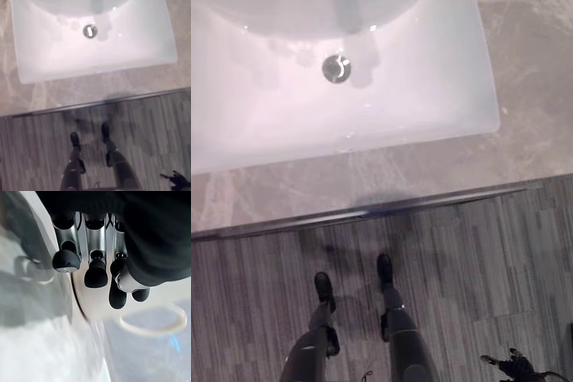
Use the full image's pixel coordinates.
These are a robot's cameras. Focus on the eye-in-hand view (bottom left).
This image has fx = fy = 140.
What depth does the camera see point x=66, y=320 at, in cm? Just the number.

14.9

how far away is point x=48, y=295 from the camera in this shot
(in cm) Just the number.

13.9

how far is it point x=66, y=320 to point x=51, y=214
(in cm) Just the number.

9.6

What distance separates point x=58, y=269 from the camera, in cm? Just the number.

11.8

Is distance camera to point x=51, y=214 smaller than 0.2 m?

yes

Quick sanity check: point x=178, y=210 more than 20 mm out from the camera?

yes

